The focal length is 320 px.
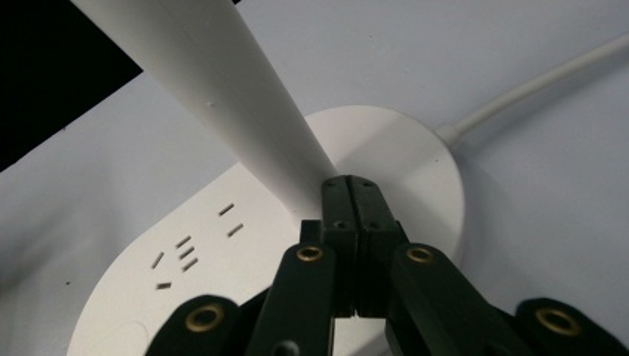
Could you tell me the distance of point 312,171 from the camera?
0.085m

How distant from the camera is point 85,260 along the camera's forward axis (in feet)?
0.696

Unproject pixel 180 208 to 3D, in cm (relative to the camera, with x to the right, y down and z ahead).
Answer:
(-6.5, 1.5, 15.7)

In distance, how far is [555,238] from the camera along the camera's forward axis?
0.118 m

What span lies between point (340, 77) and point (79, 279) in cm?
21.1

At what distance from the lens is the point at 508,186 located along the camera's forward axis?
0.439 feet

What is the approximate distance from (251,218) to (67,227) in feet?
0.619

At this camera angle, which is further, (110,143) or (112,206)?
(110,143)

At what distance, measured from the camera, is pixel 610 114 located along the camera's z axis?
13.3cm

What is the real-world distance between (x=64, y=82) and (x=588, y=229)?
0.449 m

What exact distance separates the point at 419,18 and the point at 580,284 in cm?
17.3

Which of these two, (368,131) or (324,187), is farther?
(368,131)

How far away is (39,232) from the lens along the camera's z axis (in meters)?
0.250

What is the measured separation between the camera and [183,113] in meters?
0.258

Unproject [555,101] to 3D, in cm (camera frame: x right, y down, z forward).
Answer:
(10.9, -3.5, 14.5)

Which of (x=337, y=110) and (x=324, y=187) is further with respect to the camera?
(x=337, y=110)

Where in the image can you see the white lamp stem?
(245,111)

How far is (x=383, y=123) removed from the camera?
13.6 cm
